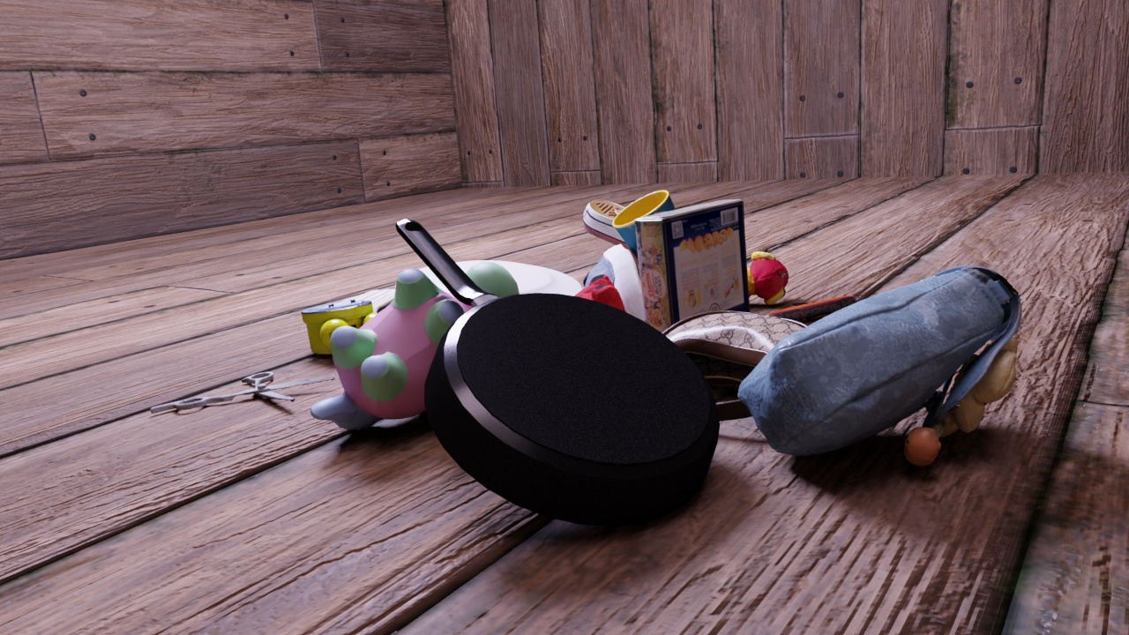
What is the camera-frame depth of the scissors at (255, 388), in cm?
80.8
